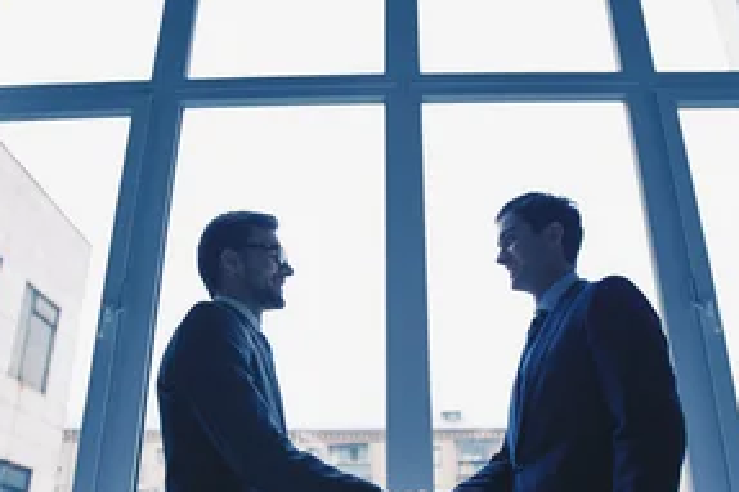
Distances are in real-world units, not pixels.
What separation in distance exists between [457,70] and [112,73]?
131 cm

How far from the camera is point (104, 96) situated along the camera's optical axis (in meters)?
2.39

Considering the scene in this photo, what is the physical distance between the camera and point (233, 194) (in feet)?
7.25

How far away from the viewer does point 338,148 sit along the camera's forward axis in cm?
231

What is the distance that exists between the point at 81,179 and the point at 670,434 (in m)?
2.09

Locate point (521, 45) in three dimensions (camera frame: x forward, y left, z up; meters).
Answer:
(2.49, -0.60, 0.77)

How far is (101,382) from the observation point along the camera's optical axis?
191cm

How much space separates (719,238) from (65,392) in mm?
2201

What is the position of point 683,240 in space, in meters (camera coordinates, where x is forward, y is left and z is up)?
(2.01, -1.04, 0.01)

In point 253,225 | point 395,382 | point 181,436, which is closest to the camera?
point 181,436

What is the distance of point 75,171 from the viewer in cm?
233

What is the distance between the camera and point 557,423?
1.13 metres

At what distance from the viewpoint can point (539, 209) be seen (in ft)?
4.87

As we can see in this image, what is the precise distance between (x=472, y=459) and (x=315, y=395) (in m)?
0.51

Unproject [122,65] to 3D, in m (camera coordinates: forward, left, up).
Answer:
(2.50, 0.94, 0.67)

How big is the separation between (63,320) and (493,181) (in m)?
1.54

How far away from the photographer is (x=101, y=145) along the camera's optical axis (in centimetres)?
236

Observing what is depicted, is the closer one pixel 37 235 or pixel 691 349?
pixel 691 349

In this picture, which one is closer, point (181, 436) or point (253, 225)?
point (181, 436)

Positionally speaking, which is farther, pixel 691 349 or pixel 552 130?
pixel 552 130

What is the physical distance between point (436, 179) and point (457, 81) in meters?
0.42

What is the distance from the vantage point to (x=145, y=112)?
2.35 metres

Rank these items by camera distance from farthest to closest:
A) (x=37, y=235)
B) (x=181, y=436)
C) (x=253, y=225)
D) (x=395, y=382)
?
(x=37, y=235) > (x=395, y=382) > (x=253, y=225) > (x=181, y=436)
